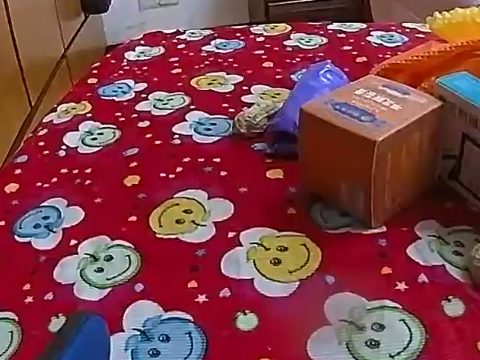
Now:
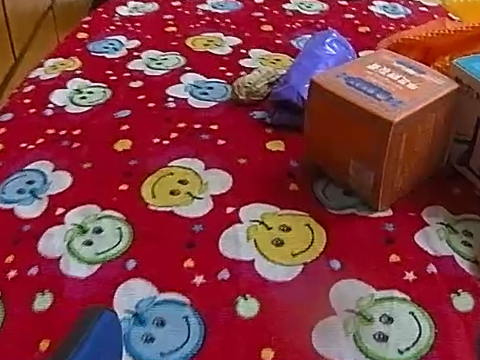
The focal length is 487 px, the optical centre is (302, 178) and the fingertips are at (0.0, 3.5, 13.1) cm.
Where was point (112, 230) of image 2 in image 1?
[121, 257]
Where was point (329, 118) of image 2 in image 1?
[319, 143]
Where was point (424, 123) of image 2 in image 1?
[408, 141]
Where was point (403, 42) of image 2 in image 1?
[391, 67]
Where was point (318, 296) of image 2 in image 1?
[313, 308]
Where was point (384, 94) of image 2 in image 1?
[368, 116]
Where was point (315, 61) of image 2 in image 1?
[310, 91]
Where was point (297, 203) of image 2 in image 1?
[294, 225]
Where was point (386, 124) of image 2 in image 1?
[370, 144]
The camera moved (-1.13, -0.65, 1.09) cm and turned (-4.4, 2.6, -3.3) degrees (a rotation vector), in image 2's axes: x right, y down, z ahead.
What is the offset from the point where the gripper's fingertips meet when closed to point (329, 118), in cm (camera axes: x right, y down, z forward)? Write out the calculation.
Match in image 1: (319, 143)
Lens distortion: small
With the camera's turn undone = (319, 143) rotated by (4.4, -2.6, 3.3) degrees = (300, 106)
Disparity in x = 300 - 329 = -29 px
Pixels from centre = 300 - 302 = -2 px
Depth = (focal length * move right - pixels from centre * move ahead) / disparity = (487 * (-1.13) - (-2) * 1.09) / (-29) = (-550.31 - (-2.18)) / (-29) = -548.13 / (-29) = 18.9 cm
Right of the camera = (x - centre x) * depth / focal length = (329 - 302) * 18.9 / 487 = 1.0 cm
Down from the camera = (y - centre y) * depth / focal length = (118 - 178) * 18.9 / 487 = -2.3 cm
Offset = (right, down, depth) - fingertips = (1.0, -2.3, 18.9) - (0.0, 3.5, 13.1) = (1.0, -5.8, 5.8) cm
Between the fingers? no
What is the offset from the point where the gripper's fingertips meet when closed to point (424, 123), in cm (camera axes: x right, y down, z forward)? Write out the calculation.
Match in image 1: (408, 141)
Lens distortion: small
With the camera's turn undone = (408, 141) rotated by (4.4, -2.6, 3.3) degrees = (389, 109)
Disparity in x = 389 - 424 = -35 px
Pixels from centre = 389 - 302 = 87 px
Depth = (focal length * move right - pixels from centre * move ahead) / disparity = (487 * (-1.13) - 87 * 1.09) / (-35) = (-550.31 - 94.83) / (-35) = -645.14 / (-35) = 18.4 cm
Right of the camera = (x - centre x) * depth / focal length = (424 - 302) * 18.4 / 487 = 4.6 cm
Down from the camera = (y - centre y) * depth / focal length = (123 - 178) * 18.4 / 487 = -2.1 cm
Offset = (right, down, depth) - fingertips = (4.6, -2.1, 18.4) - (0.0, 3.5, 13.1) = (4.6, -5.6, 5.3) cm
Between the fingers? no
